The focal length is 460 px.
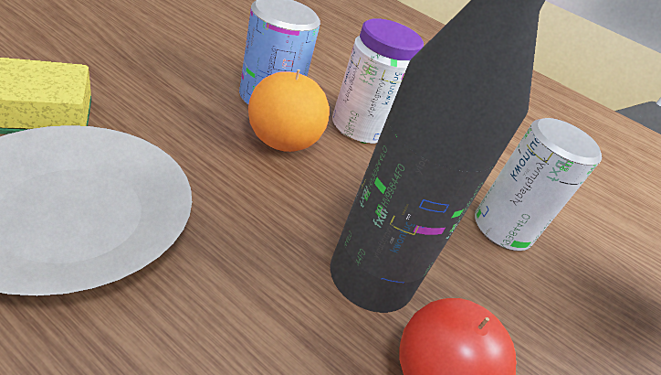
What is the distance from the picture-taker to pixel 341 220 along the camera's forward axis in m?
0.43

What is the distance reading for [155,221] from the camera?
364 millimetres

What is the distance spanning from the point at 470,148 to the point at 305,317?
177mm

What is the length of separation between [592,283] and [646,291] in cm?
6.6

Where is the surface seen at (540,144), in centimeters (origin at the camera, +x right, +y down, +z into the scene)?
(18.1, -3.7, 39.6)

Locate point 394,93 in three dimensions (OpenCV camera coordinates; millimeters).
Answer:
(69, -100, 492)

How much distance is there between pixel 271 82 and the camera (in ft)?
1.47

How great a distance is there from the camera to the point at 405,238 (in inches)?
12.16

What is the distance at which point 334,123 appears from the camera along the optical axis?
0.54m

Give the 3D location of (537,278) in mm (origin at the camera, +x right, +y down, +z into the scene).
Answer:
(200, 88, 441)

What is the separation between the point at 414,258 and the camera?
0.32 m

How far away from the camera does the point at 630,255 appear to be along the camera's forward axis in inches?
19.98

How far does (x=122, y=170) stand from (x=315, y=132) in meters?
0.18

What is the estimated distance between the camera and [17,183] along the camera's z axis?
365 mm

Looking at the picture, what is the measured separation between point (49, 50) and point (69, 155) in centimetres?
19.6

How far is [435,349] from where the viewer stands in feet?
0.93

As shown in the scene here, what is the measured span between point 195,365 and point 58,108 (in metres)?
0.26

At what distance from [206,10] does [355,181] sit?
1.305 feet
